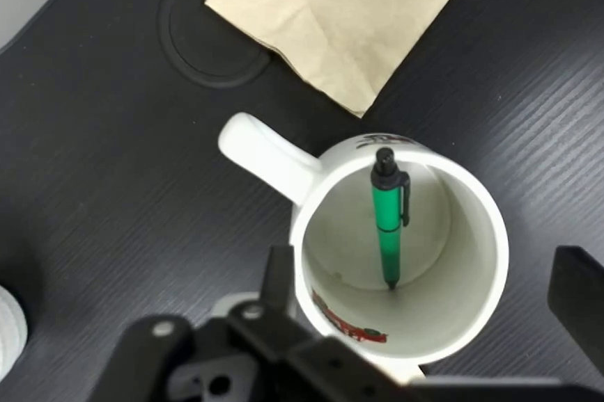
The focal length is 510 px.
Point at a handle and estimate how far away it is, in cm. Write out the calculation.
Position in the image: (253, 144)
Edge pixels: (224, 126), (312, 185)
Size in pixels = sqrt((312 - 224)^2 + (185 - 126)^2) = 106 px
Physical size ≈ 4.6 cm
Depth = focal length * physical size / size in pixels = 510 * 4.6 / 106 = 22.1 cm
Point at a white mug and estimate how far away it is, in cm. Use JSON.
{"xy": [407, 325], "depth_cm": 24.4}
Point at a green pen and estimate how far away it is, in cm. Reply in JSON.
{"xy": [389, 179], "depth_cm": 19.2}
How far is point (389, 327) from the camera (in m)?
0.243
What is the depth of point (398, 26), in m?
0.283
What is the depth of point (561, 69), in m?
0.293
